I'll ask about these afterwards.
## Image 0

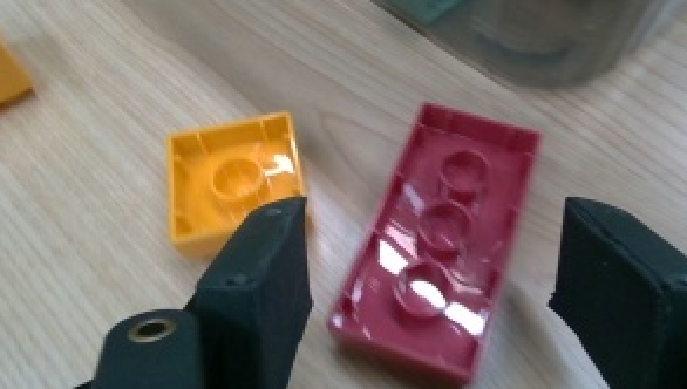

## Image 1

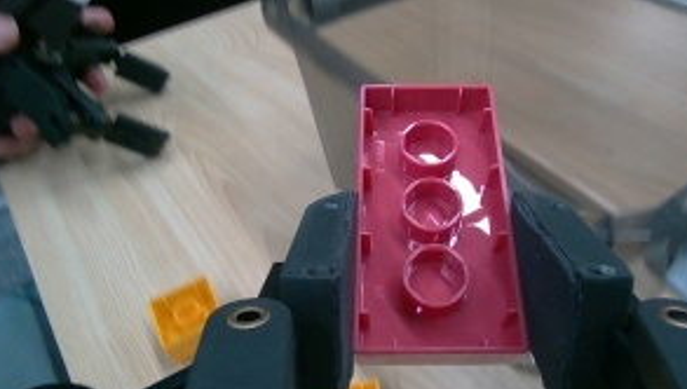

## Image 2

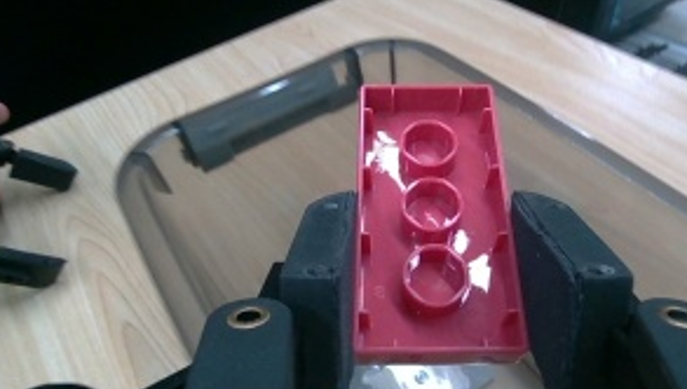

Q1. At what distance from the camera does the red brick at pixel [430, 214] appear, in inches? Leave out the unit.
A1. 4.1

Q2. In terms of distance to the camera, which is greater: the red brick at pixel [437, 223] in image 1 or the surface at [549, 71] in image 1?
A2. surface at [549, 71] in image 1

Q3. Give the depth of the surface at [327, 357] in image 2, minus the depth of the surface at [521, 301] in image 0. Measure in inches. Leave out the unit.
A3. -1.7

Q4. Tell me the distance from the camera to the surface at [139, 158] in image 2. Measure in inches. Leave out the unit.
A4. 8.9

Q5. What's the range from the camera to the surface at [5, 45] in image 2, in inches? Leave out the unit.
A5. 37.4

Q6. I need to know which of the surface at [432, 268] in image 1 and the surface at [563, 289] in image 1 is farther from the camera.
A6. surface at [432, 268] in image 1

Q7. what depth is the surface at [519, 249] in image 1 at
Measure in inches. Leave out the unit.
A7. 3.4

